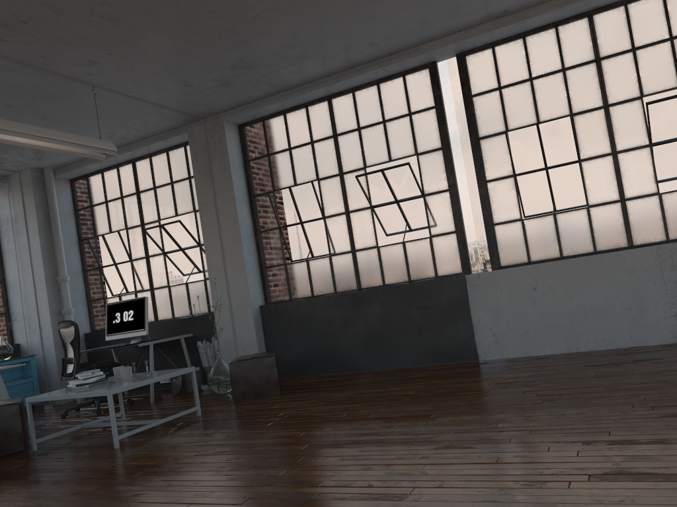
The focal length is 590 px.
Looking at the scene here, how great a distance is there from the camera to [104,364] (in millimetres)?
6657

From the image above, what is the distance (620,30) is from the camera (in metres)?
5.44

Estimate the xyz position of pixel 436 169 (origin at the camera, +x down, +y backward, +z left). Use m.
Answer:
(-1.07, -6.25, -1.05)

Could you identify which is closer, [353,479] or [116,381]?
[353,479]

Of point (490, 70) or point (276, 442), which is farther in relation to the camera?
point (490, 70)

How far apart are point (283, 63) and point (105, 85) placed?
68.8 inches

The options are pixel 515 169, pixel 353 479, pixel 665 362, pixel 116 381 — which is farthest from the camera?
pixel 515 169

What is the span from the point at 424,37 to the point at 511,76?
38.0 inches

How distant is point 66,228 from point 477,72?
6037 millimetres

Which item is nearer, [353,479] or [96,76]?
[353,479]

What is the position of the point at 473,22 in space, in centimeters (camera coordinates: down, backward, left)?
(-236, -560, -129)

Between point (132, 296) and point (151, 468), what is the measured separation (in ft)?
16.1

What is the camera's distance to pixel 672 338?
5.22 meters

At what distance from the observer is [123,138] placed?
7.44 m

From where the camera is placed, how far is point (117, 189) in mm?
8264

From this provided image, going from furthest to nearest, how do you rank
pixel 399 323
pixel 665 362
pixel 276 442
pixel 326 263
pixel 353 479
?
pixel 326 263
pixel 399 323
pixel 665 362
pixel 276 442
pixel 353 479

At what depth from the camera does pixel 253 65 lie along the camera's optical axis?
578 cm

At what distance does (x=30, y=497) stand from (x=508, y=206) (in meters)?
4.76

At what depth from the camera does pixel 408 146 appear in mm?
6376

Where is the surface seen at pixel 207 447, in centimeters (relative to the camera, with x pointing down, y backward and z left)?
(122, -403, 90)

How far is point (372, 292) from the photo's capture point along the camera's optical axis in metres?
6.45

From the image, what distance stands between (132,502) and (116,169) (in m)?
6.19

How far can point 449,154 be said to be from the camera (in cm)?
615
